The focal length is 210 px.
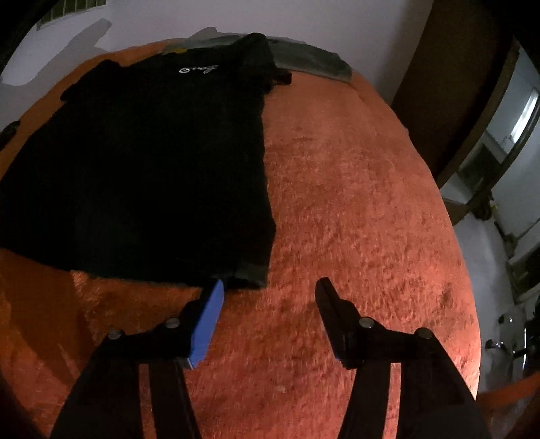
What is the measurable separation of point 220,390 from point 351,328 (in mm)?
91

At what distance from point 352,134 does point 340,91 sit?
0.22 metres

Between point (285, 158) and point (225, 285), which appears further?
point (285, 158)

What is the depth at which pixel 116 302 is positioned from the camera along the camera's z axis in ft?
0.38

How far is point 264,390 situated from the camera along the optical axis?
0.10m

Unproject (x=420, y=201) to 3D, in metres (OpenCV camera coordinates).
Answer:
(0.205, -0.034, 0.228)

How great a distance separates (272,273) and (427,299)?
0.513 ft

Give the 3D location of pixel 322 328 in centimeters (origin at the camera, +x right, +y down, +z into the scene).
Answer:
(3.7, 7.1, 12.9)

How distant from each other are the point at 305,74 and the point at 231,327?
0.56 m

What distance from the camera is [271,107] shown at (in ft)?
0.94

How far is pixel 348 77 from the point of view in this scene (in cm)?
44.0

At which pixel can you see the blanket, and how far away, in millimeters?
[354, 203], 200 millimeters

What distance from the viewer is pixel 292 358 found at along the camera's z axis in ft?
0.38

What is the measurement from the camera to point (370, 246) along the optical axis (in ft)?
0.57

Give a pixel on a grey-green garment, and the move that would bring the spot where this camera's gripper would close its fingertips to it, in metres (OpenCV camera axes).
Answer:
(307,61), offset (0.104, -0.494, 0.304)

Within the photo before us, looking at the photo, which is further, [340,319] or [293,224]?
[293,224]

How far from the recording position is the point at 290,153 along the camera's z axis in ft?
0.74

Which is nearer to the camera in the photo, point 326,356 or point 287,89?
point 326,356

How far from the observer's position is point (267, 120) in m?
0.26
